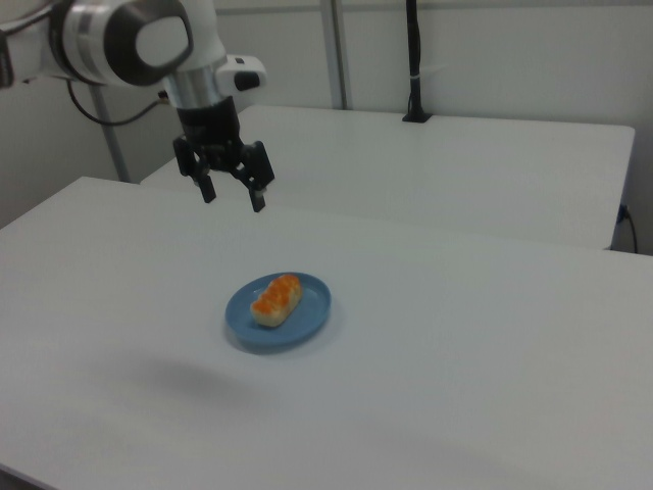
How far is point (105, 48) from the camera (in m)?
0.654
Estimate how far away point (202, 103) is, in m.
0.777
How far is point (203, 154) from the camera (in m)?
0.853
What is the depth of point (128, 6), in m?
0.659
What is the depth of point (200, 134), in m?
0.807
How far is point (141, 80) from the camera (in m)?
0.685
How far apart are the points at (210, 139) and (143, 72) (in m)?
0.150
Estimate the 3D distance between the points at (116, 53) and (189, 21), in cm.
10.6
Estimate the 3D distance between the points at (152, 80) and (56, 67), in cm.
12.2
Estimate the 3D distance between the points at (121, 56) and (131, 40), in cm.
2.0
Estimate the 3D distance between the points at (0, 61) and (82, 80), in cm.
9.0
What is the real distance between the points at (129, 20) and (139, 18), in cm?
1.1
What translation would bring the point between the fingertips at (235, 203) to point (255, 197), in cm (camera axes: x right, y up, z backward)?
3.5, 0.6, 4.2
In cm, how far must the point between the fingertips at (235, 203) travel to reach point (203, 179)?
5.8
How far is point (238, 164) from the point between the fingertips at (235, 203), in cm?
7.5
